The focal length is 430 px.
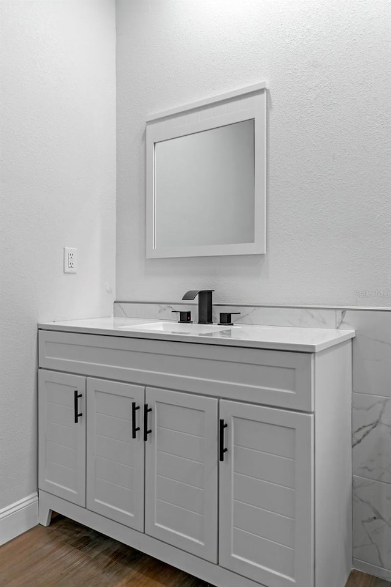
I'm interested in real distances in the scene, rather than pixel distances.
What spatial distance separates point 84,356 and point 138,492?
536mm

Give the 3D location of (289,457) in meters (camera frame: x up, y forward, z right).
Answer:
(-0.45, 1.20, 0.26)

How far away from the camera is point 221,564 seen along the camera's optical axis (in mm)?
1326

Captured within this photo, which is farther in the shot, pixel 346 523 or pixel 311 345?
pixel 346 523

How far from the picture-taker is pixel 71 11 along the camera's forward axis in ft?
6.47

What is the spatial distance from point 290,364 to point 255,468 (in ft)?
1.09

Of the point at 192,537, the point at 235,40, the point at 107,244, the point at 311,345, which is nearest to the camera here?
the point at 311,345

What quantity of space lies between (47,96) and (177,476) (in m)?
1.62

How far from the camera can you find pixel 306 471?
1.17 meters

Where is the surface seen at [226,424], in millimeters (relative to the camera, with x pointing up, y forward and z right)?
(-396, 1311, 95)

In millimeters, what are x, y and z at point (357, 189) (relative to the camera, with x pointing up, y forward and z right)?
(372, 1547, 576)

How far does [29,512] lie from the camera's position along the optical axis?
5.82ft

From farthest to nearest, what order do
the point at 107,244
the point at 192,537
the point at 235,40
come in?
the point at 107,244
the point at 235,40
the point at 192,537

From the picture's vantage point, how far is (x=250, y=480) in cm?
127

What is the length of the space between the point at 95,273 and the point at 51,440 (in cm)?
78

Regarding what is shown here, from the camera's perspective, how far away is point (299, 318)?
65.4 inches

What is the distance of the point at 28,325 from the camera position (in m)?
1.80

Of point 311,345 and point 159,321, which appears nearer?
point 311,345

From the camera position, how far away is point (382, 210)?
4.92 ft

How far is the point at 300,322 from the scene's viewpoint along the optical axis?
65.3 inches

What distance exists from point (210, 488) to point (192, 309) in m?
0.81

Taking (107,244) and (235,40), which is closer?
(235,40)

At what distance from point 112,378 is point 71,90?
52.0 inches
